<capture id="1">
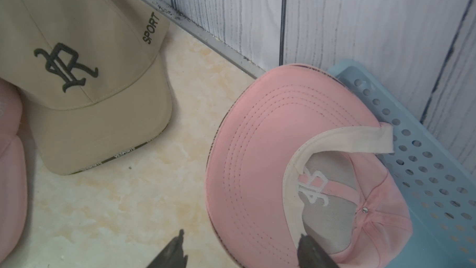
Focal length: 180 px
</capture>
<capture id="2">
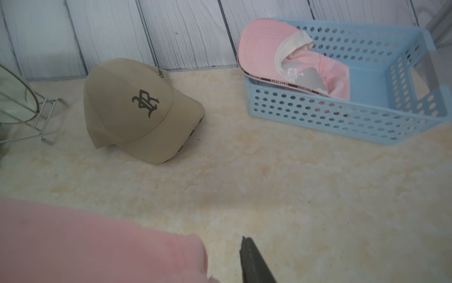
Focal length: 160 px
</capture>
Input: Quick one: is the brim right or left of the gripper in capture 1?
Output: left
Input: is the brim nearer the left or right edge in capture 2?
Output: left
